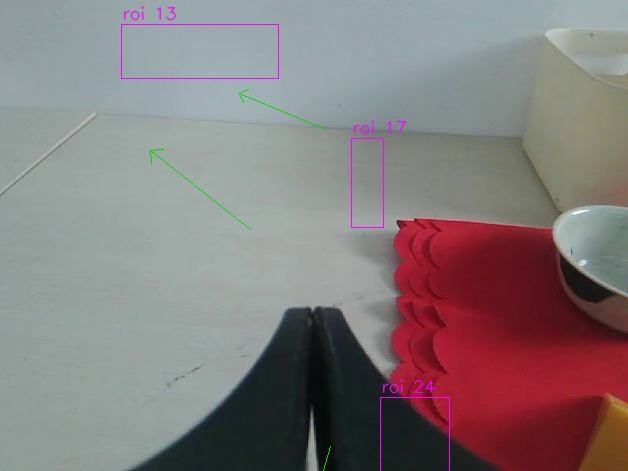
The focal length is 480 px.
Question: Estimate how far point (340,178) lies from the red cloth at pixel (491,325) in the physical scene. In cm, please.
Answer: 25.2

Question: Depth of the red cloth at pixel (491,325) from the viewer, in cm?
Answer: 35.5

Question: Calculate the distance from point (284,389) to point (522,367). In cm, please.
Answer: 29.2

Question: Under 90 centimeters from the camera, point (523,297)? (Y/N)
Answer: Y

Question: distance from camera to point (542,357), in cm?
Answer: 33.0

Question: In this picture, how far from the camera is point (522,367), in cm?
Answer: 32.3

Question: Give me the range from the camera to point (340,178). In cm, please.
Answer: 55.2

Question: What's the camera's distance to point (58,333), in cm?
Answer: 34.8

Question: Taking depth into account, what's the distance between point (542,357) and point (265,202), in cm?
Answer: 29.1

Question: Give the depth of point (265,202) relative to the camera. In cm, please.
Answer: 50.5

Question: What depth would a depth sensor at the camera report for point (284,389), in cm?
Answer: 7.9

